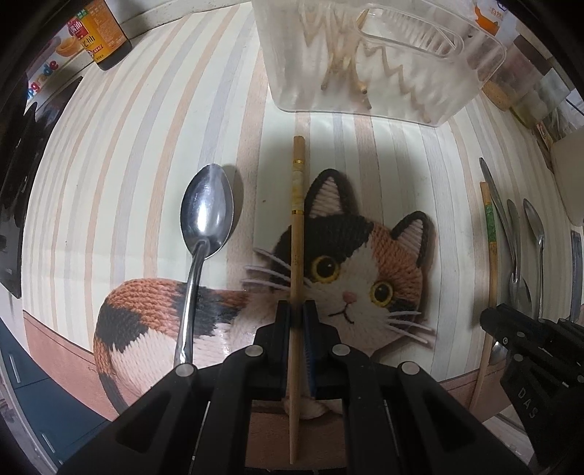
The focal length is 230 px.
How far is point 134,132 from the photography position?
14.7 centimetres

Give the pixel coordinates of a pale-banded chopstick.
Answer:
(296, 256)

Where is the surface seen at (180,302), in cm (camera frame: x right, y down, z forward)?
(-7.3, 3.5, 13.0)

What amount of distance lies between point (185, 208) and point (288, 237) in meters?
0.066

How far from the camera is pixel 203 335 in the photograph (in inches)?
5.02

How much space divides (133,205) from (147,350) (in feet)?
0.358

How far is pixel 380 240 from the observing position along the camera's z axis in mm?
135

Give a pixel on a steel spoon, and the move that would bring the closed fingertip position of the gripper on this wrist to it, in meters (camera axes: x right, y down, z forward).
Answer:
(204, 234), offset (-0.053, -0.043, -0.004)

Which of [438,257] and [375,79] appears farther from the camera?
[438,257]

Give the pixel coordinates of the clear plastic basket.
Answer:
(365, 55)

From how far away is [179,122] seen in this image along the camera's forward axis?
146mm

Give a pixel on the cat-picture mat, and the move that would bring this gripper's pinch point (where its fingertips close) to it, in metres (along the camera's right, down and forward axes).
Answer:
(365, 262), offset (0.044, -0.026, 0.002)

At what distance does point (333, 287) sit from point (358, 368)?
7.0 cm

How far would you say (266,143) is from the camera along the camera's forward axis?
143 mm

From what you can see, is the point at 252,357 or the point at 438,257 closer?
the point at 252,357

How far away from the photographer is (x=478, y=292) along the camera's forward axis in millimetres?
130

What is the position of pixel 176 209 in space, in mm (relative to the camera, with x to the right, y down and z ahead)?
(-81, -26, 138)

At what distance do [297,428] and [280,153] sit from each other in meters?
0.189

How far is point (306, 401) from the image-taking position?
123 mm

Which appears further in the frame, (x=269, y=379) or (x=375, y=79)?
(x=375, y=79)

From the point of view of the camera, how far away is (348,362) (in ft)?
0.218
